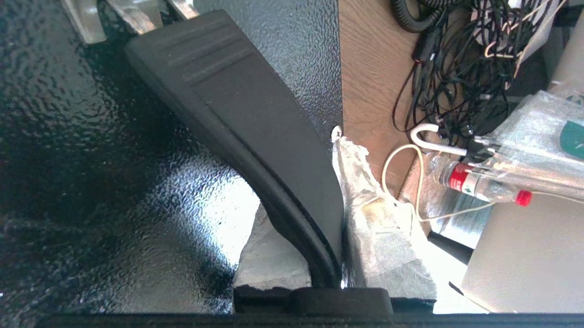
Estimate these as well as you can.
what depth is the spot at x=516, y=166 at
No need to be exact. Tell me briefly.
488 millimetres.
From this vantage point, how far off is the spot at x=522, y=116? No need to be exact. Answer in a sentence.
The depth is 473 millimetres.
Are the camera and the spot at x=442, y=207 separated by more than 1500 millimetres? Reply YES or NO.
NO
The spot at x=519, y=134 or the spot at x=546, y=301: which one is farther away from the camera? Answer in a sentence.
The spot at x=546, y=301 is the more distant one.
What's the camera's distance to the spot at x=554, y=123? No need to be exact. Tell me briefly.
Roughly 461 millimetres.
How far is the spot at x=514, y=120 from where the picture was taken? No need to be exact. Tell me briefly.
478 millimetres or so.
